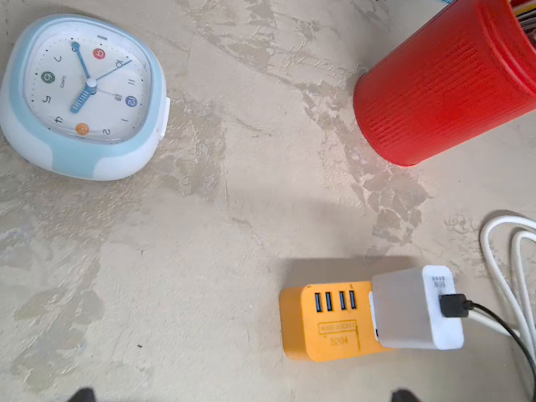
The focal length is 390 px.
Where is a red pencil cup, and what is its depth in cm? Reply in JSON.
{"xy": [467, 74], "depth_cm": 29.6}
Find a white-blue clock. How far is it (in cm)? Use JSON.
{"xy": [85, 103], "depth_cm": 24.3}
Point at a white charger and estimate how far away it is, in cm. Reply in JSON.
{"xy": [410, 322], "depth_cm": 25.9}
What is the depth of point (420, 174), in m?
0.40
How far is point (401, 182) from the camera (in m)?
0.38
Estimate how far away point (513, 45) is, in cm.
26.6
